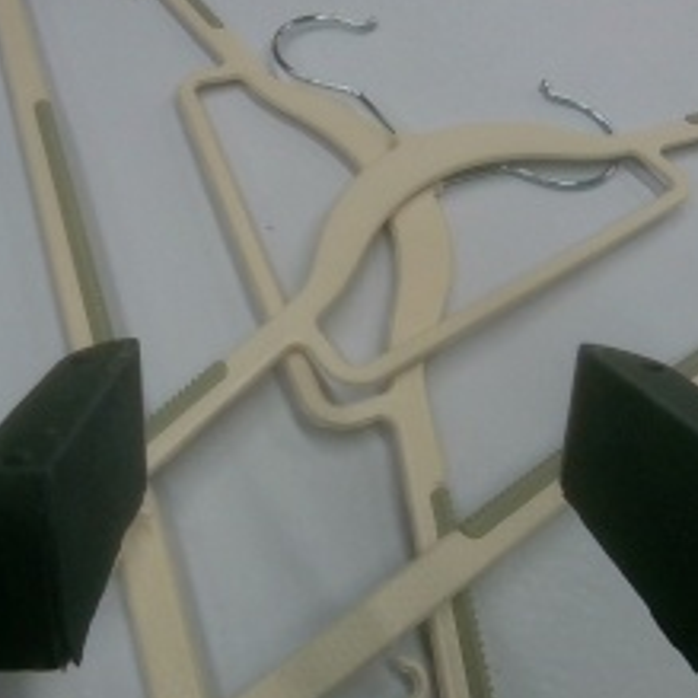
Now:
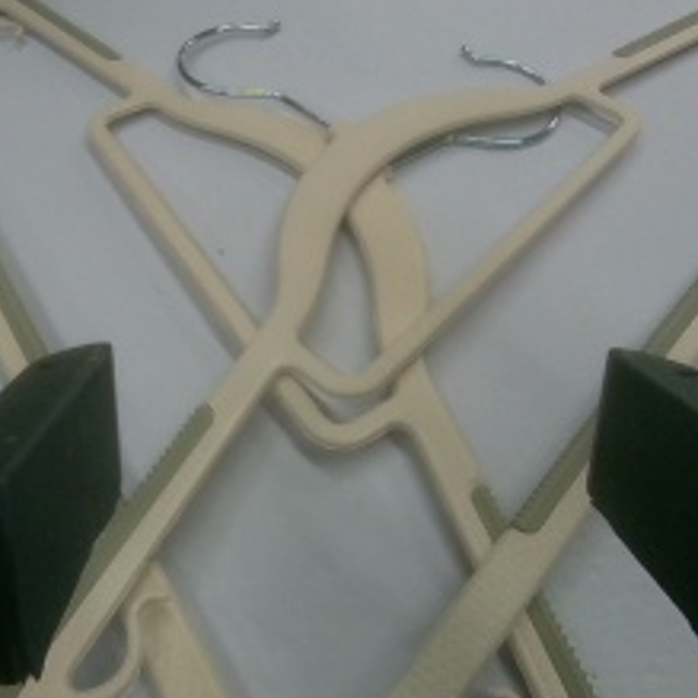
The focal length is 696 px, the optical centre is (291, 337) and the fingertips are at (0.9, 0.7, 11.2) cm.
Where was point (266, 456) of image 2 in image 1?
[264, 418]
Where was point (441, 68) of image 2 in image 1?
[518, 97]
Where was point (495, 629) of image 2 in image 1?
[419, 609]
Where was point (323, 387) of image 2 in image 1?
[328, 370]
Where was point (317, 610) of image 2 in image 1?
[275, 557]
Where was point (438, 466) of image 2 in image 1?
[409, 463]
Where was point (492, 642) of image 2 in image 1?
[412, 619]
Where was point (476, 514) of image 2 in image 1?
[431, 511]
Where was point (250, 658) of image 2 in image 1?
[209, 582]
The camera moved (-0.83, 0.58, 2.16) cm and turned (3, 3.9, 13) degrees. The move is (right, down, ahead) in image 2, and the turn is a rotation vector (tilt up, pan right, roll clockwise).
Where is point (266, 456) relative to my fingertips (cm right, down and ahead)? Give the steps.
In image 1: (264, 418)
Lens distortion: small
Without the rotation = (264, 418) rotated by (-3, -3.9, -13) degrees = (240, 465)
Parallax in x = 240 − 266 = -26 px
Pixels from centre = 240 − 291 = -51 px
Depth = (focal length × move right − pixels from centre × move ahead) / parallax = (696 × (-0.83) − (-51) × 2.16) / (-26) = (-577.68 − (-110.16)) / (-26) = -467.52 / (-26) = 18.0 cm
Right of the camera = (x − centre x) × depth / focal length = (266 − 291) × 18.0 / 696 = -0.6 cm
Down from the camera = (y − centre y) × depth / focal length = (456 − 337) × 18.0 / 696 = 3.1 cm
Offset = (right, down, depth) − fingertips = (-0.6, 3.1, 18.0) − (0.9, 0.7, 11.2) = (-1.5, 2.4, 6.8) cm
Between the fingers? no
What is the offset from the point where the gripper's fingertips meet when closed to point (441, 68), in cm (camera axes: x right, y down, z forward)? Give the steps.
In image 1: (518, 97)
Lens distortion: small
Without the rotation = (518, 97) rotated by (-3, -3.9, -13) degrees = (410, 103)
Parallax in y = 103 − 68 = 35 px
Pixels from centre = 103 − 337 = -234 px
Depth = (focal length × move down − pixels from centre × move ahead) / parallax = (696 × 0.58 − (-234) × 2.16) / 35 = (403.68 − (-505.44)) / 35 = 909.12 / 35 = 26.0 cm
Right of the camera = (x − centre x) × depth / focal length = (441 − 291) × 26.0 / 696 = 5.6 cm
Down from the camera = (y − centre y) × depth / focal length = (68 − 337) × 26.0 / 696 = -10.0 cm
Offset = (right, down, depth) − fingertips = (5.6, -10.0, 26.0) − (0.9, 0.7, 11.2) = (4.7, -10.7, 14.8) cm
Between the fingers? no
